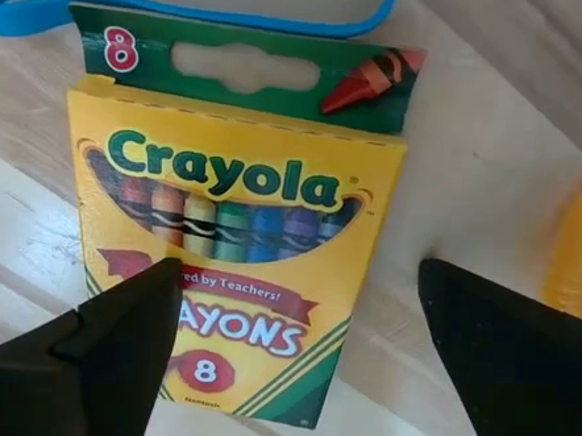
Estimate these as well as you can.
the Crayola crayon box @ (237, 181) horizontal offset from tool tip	1.6 centimeters to the left
